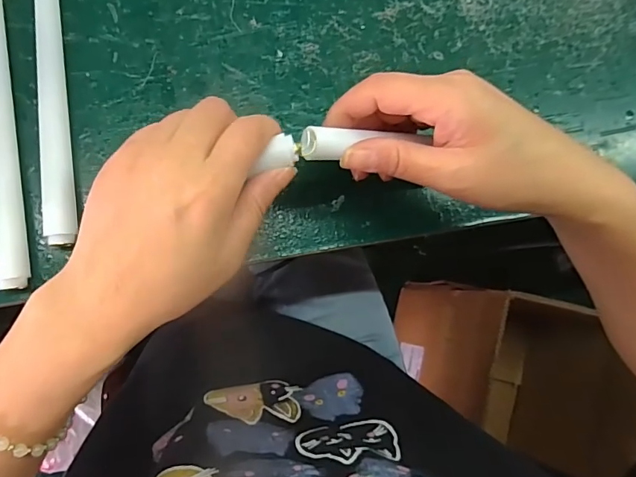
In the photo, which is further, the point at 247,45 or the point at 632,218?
the point at 247,45

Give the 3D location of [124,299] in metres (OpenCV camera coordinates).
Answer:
(-0.085, 0.027, 0.191)

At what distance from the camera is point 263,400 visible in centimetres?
41.5

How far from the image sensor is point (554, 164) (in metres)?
0.23

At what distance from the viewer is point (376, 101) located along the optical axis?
0.753 ft

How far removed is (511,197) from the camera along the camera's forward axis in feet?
0.76

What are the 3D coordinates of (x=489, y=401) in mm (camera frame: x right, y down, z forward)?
(272, 265, 801)

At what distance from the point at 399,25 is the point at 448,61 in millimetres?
43

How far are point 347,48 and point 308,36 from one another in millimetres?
29

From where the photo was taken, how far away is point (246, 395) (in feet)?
1.38

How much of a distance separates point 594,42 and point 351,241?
0.24 meters

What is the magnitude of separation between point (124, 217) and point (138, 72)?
0.14 metres

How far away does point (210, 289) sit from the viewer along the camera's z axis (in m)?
0.21

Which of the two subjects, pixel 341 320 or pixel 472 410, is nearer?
pixel 341 320

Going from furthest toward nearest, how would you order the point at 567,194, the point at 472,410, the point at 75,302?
1. the point at 472,410
2. the point at 567,194
3. the point at 75,302

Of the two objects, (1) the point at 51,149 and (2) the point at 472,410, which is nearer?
(1) the point at 51,149

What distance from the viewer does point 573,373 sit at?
2.318 feet

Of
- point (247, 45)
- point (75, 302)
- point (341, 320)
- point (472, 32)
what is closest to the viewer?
point (75, 302)

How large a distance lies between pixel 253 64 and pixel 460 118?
5.98 inches

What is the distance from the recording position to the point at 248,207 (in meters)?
0.22

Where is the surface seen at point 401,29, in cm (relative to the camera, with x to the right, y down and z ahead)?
(5.6, -14.8, 33.3)

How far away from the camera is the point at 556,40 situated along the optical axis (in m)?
0.36

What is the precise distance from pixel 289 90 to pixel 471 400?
27.25 inches
